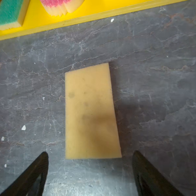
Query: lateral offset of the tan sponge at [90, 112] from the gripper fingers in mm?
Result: 5 millimetres right.
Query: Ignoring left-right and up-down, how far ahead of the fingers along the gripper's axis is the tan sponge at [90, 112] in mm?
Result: ~57 millimetres.
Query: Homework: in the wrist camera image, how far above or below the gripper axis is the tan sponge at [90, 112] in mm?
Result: 5 millimetres up.
